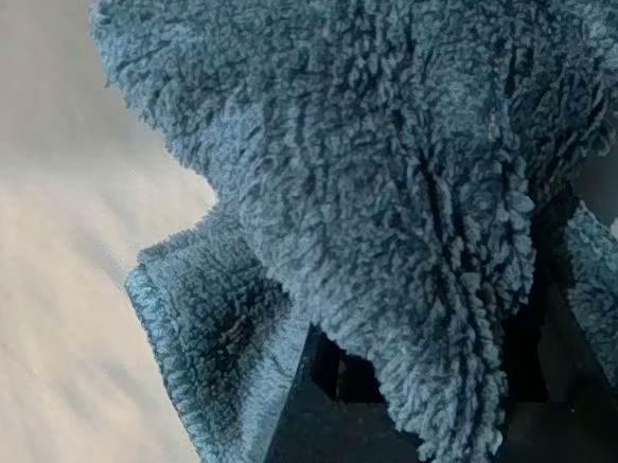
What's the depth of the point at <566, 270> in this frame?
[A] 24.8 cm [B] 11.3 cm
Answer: B
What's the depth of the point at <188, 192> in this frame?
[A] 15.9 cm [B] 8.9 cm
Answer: A
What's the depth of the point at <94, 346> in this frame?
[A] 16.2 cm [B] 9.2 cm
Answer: A
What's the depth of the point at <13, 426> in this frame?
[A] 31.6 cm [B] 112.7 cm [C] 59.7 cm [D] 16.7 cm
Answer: D
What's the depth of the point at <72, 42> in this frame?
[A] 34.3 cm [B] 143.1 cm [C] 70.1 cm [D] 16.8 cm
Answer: D
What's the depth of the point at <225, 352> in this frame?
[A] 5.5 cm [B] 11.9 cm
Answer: B
